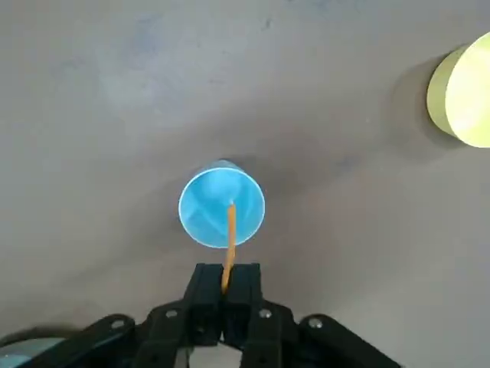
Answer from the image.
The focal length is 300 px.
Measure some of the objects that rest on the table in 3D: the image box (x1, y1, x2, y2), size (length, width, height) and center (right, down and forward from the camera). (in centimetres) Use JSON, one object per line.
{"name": "blue cup", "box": [178, 159, 265, 248], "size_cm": [7.5, 6.8, 7.8], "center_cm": [-2.5, 1.5, 30.3]}

